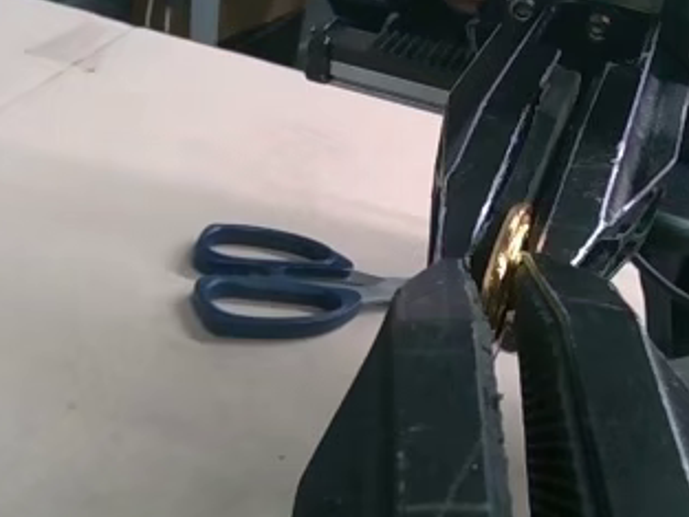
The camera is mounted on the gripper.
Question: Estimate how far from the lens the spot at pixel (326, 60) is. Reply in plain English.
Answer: The depth at the spot at pixel (326, 60) is 17.3 centimetres.

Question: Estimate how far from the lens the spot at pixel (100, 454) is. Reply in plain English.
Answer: The depth at the spot at pixel (100, 454) is 30.2 centimetres.

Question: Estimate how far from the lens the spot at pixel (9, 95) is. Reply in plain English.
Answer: The depth at the spot at pixel (9, 95) is 51.6 centimetres.

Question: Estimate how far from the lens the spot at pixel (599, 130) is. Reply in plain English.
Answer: The depth at the spot at pixel (599, 130) is 12.6 centimetres.

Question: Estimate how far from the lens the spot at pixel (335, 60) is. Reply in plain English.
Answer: The depth at the spot at pixel (335, 60) is 17.2 centimetres.

